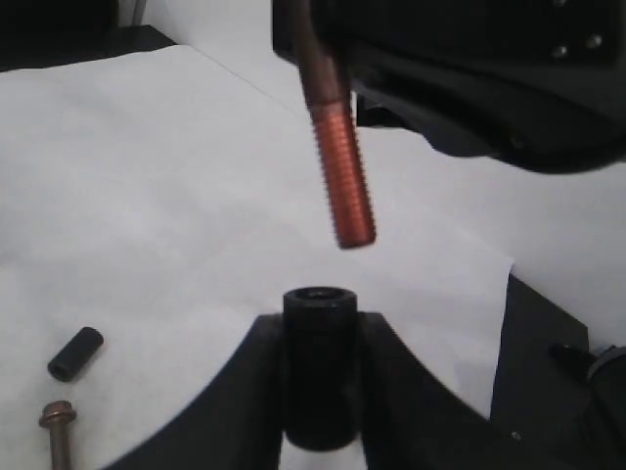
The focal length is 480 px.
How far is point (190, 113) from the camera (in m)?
0.616
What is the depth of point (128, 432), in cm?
30.9
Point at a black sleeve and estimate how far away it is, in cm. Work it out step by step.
Location: (321, 309)
Edges: (320, 287), (320, 450)
Size in pixels = 450 − 287 = 163 px
Actual size ≈ 3.6 cm
Distance = focal length × actual size / size in pixels = 480 × 3.6 / 163 = 10.6 cm
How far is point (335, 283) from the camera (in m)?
0.497
